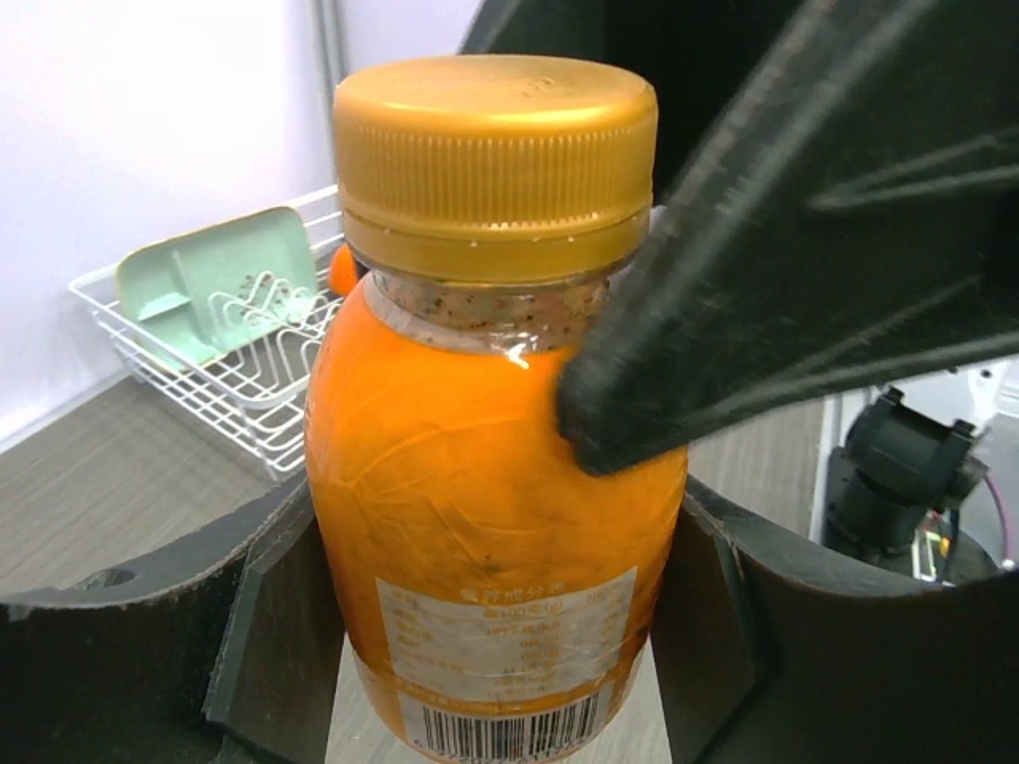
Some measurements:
The distance between the camera and the squat orange bottle comes out to nine centimetres.
The distance between the camera and the amber cap comes out to seven centimetres.
The amber cap has a width of four centimetres.
